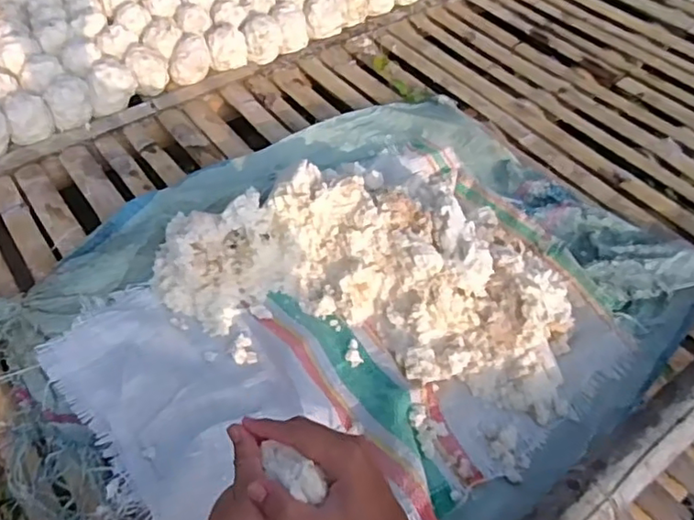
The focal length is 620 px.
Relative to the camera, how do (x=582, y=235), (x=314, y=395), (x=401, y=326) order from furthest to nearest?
(x=582, y=235)
(x=401, y=326)
(x=314, y=395)

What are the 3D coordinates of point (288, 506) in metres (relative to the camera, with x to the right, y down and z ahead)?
(-0.045, 0.178, 0.453)

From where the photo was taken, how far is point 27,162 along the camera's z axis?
0.995 meters

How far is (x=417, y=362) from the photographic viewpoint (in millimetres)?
809

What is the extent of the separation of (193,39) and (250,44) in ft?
0.372

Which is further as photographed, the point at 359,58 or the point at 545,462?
the point at 359,58

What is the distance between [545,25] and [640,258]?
71.5cm

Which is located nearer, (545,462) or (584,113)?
(545,462)

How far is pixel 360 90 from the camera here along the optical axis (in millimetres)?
1233

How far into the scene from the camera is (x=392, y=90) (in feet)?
4.019

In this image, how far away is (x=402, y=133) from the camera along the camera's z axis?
110.3 cm

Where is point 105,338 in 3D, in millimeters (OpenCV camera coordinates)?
(-317, 103, 777)

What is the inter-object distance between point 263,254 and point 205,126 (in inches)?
14.01

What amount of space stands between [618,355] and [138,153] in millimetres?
803

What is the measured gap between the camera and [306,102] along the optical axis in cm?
119.3

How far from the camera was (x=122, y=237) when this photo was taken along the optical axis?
0.883 m

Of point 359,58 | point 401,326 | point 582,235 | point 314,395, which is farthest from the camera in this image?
point 359,58

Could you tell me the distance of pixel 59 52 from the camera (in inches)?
43.18

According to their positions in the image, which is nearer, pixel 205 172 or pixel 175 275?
pixel 175 275

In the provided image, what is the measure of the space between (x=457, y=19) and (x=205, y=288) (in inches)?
36.26

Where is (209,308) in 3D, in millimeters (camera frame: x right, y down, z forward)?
(-194, 68, 846)

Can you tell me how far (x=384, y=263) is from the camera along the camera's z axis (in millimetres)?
880

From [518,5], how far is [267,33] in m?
0.620
